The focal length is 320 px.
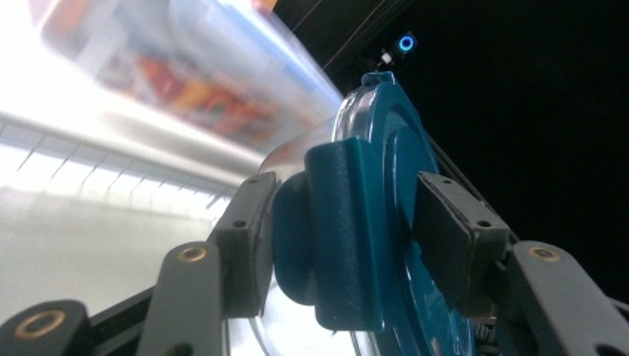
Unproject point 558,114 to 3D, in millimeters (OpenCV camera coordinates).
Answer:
(815, -211, 1067)

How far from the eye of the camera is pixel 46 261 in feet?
0.832

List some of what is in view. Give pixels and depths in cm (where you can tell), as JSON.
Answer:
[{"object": "lid", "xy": [393, 126]}, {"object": "teal side latch", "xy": [344, 184], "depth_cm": 8.5}]

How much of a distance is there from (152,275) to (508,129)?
1220mm

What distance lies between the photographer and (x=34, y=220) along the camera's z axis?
266 millimetres

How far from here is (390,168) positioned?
10.8 cm

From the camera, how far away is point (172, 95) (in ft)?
0.507

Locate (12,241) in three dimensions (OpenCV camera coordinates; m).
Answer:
(-0.231, 0.048, 0.244)

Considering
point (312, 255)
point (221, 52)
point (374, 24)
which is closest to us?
point (312, 255)

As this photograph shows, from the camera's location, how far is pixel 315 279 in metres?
0.089

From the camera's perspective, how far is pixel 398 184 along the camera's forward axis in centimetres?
11.0

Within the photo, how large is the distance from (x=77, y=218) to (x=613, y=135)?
4.392 feet

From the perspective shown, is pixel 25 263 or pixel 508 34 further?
pixel 508 34

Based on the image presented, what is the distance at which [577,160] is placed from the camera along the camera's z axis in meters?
1.025

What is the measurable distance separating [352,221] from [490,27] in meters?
1.430

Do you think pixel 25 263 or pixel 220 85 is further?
pixel 25 263

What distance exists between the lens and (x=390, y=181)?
0.343 ft

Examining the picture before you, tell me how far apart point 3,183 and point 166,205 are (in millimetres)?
155
